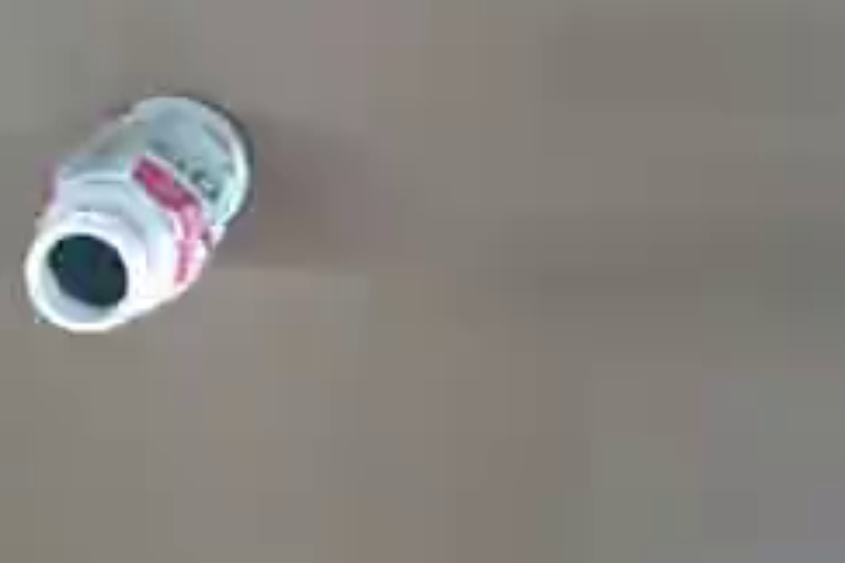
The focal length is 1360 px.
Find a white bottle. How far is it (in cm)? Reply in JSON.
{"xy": [147, 196], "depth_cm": 45.6}
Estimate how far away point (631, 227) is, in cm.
62.5
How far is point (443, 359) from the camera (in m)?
0.640
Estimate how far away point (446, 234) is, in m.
0.626
